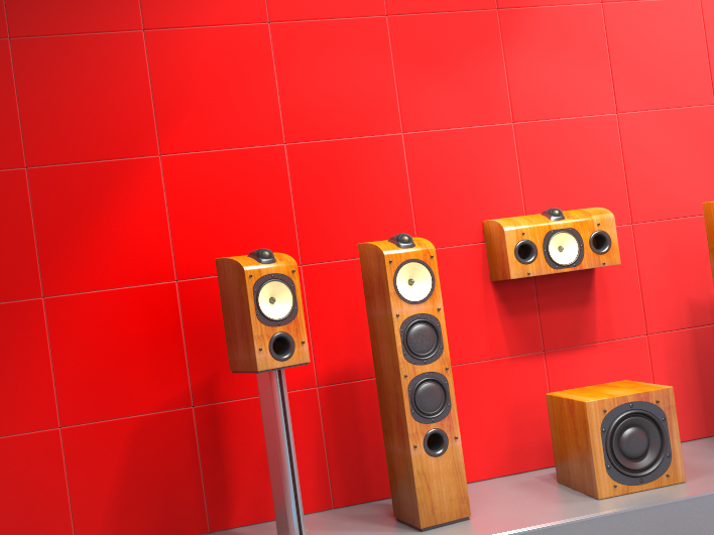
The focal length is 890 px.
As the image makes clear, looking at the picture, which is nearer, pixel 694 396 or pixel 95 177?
pixel 95 177

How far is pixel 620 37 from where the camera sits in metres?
4.00

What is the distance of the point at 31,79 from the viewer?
3.46 meters

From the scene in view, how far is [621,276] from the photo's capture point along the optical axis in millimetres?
3946

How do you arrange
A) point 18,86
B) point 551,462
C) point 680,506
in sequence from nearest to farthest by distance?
point 680,506 < point 18,86 < point 551,462

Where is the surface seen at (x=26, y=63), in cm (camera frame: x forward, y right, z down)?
(346, -126, -78)

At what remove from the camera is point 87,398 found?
3440 mm

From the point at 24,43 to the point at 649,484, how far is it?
2.88 m

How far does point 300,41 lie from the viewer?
145 inches

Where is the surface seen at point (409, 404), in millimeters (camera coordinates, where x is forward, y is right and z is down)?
(3130, 186, 482)

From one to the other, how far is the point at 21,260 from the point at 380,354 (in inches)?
55.5

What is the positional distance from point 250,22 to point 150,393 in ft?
5.05

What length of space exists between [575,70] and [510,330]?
3.91 ft

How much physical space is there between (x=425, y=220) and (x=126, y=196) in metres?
1.21

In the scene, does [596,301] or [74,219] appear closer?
[74,219]

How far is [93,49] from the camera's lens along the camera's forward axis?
352cm

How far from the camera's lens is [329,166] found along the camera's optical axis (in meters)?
3.69

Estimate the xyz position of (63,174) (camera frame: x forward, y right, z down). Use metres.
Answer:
(3.47, -1.13, -0.36)

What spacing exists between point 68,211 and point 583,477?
7.22 ft

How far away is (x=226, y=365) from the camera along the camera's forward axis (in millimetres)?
3559

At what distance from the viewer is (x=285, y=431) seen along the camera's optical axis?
311cm

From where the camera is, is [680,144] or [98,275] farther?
[680,144]

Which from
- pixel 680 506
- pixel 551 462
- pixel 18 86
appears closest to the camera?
pixel 680 506
